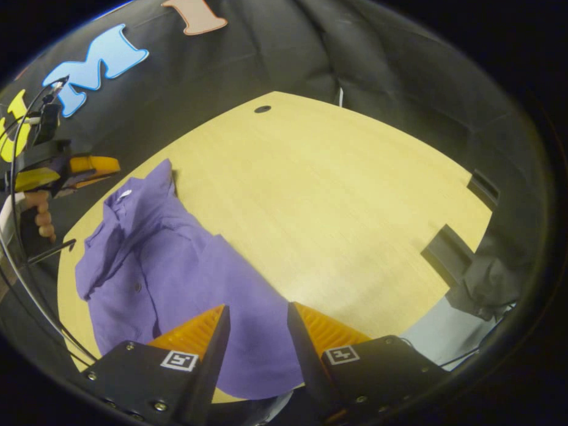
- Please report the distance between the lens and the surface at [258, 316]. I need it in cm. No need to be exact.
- Close to 17 centimetres.
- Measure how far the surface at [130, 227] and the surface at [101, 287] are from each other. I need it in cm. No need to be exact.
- My estimate is 17 centimetres.
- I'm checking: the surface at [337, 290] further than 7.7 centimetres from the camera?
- yes
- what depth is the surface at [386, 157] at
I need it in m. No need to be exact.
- It's roughly 0.28 metres from the lens.
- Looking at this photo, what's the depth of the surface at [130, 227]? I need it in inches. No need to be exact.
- Depth: 12 inches.
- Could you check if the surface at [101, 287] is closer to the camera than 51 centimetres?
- yes
